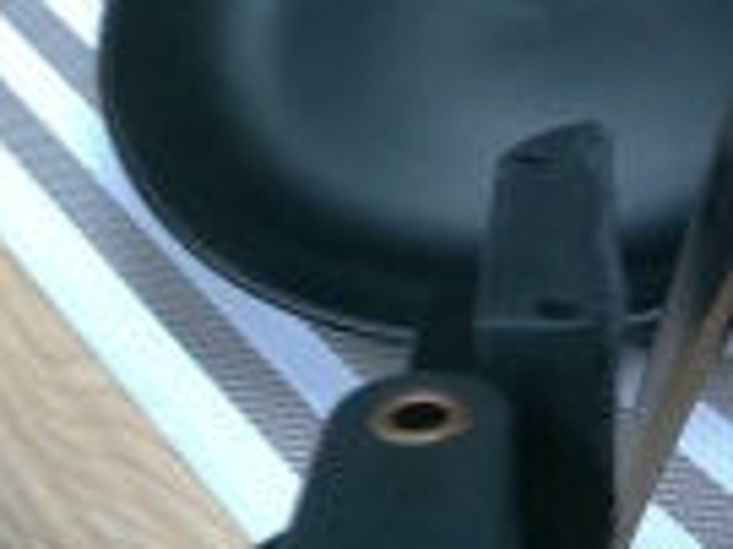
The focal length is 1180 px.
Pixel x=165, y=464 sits 26cm from the camera.
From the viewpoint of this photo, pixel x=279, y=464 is 25cm away.
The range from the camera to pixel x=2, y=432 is 28cm.
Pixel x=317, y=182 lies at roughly 28cm from the camera.
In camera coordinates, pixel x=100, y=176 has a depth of 31cm.
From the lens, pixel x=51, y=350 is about 28cm away.
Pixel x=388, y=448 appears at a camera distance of 7cm.
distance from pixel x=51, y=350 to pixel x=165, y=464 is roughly 4cm
